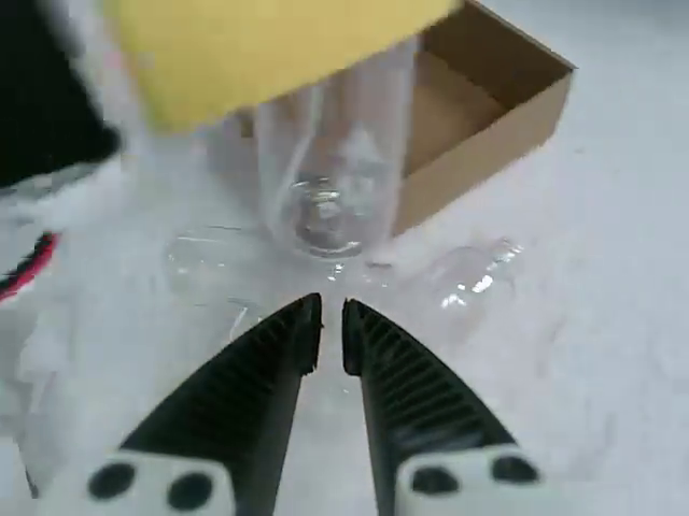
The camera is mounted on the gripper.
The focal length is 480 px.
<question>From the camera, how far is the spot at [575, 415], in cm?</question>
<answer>About 22.4 cm.</answer>
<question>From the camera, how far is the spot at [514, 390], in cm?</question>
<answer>About 23.2 cm.</answer>
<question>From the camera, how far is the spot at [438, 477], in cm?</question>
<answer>About 7.6 cm.</answer>
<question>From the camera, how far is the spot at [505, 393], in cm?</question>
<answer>About 23.2 cm.</answer>
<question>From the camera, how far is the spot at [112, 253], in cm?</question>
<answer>About 29.4 cm.</answer>
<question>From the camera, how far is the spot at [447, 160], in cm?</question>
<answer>About 25.1 cm.</answer>
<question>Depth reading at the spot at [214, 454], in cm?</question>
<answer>I'd say 8.2 cm.</answer>
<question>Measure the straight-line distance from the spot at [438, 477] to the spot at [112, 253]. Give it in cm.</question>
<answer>About 27.2 cm apart.</answer>
